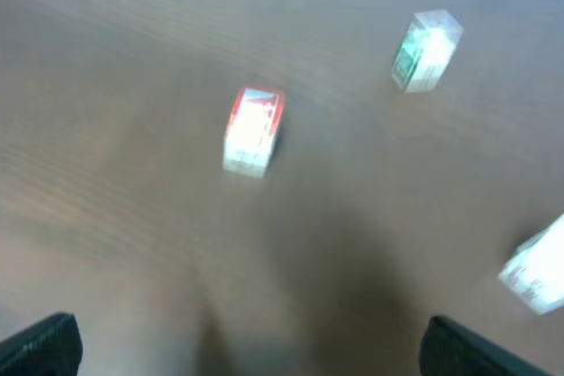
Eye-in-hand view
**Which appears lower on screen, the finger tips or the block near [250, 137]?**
The finger tips.

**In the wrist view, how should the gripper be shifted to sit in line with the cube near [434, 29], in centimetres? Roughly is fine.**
15 centimetres to the right / 7 centimetres up.

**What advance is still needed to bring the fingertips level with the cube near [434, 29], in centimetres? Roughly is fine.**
Approximately 26 centimetres.

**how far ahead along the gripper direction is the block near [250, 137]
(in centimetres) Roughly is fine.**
Approximately 16 centimetres.

